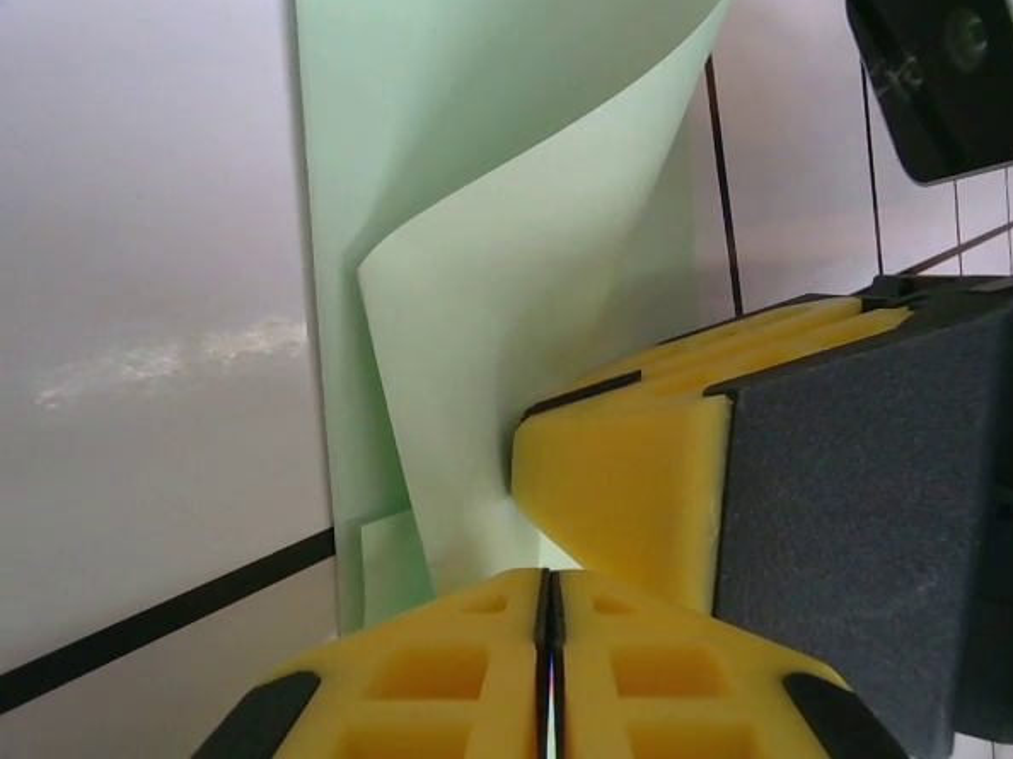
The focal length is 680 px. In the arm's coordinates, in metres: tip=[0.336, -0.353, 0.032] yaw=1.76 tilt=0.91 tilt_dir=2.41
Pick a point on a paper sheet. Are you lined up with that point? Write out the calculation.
Paper sheet: pixel (498, 86)
Going straight down, the gripper lands at: (474, 574)
Gap right in the image ≈ 0.006 m
Gap up in the image ≈ 0.080 m
Image right, in the arm's axes = (cos(yaw), sin(yaw)) = (cos(1.76), sin(1.76)) = (-0.188, 0.982)
Image up, in the arm's axes = (-sin(yaw), cos(yaw)) = (-0.982, -0.188)
Move = gap right · image right + gap up · image up = 0.006 · (-0.188, 0.982) + 0.080 · (-0.982, -0.188) = (-0.080, -0.009) m
Target = tip + move = (0.336, -0.353) + (-0.080, -0.009) = (0.256, -0.362) m
Length of the move = √((-0.080)² + (-0.009)²) = 0.081 m
Lined up (within 0.02 m)? 0.081 ≥ 0.02, so no
